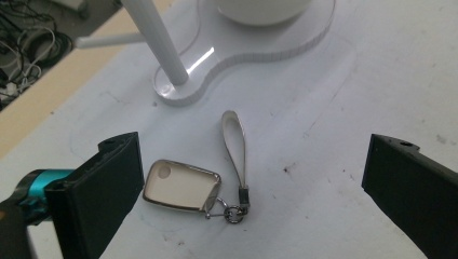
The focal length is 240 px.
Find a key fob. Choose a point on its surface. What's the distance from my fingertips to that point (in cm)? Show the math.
Where the fingertips would meet: at (249, 145), depth ≈ 11.4 cm
Key fob: at (182, 187), depth ≈ 20.8 cm
Forward = object depth - fingertip depth = 20.8 - 11.4 = 9.4 cm
Right of the fingertips ≈ -5.1 cm
Down from the fingertips ≈ 4.4 cm
Straight-line distance = sqrt(forward^2 + right^2 + down^2) = sqrt(9.4^2 + (-5.1)^2 + 4.4^2) = 11.6 cm
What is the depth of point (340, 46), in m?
0.263
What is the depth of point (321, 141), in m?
0.224
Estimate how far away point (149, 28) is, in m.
0.179
